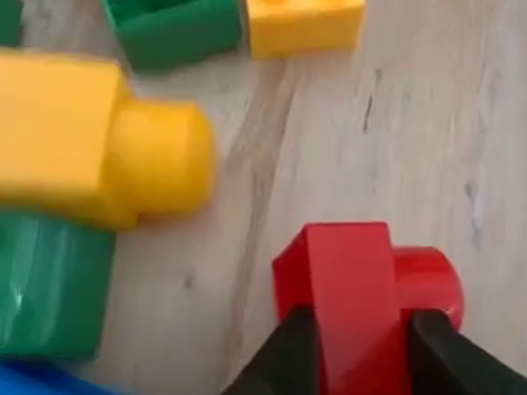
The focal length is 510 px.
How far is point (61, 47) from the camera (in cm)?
14.2
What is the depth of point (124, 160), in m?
0.11
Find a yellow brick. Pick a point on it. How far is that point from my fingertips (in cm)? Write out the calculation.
Where the fingertips would meet: pixel (371, 328), depth ≈ 10.9 cm
Yellow brick: pixel (55, 154), depth ≈ 10.1 cm
Forward = object depth − fingertip depth = 10.1 − 10.9 = -0.8 cm
Right of the fingertips ≈ -6.4 cm
Down from the fingertips ≈ -3.6 cm
Distance = √(forward² + right² + down²) = √((-0.8)² + (-6.4)² + (-3.6)²) = 7.4 cm
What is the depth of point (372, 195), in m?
0.14
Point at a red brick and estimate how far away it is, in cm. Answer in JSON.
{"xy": [361, 295], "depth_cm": 9.7}
